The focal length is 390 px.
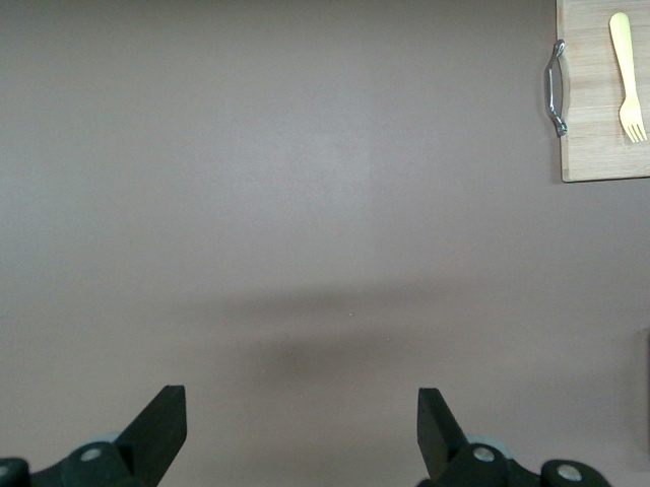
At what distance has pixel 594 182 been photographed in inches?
20.26

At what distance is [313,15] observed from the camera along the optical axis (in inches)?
19.62

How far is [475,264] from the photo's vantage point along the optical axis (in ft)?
1.71

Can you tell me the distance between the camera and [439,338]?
0.53 m

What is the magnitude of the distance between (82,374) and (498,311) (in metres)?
0.56

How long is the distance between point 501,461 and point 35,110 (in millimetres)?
628

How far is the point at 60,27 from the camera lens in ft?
1.63

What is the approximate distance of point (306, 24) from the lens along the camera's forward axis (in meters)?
0.50

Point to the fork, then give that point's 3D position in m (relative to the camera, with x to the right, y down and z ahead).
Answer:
(626, 76), at (0.379, -0.218, 0.497)

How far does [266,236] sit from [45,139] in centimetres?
31.3

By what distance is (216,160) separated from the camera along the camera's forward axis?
1.670 ft

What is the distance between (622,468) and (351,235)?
491 millimetres

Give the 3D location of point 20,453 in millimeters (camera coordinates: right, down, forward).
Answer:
(-416, 278, 530)

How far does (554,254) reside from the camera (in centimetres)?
52.0

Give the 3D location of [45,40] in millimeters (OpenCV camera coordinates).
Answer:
(-360, -265, 498)
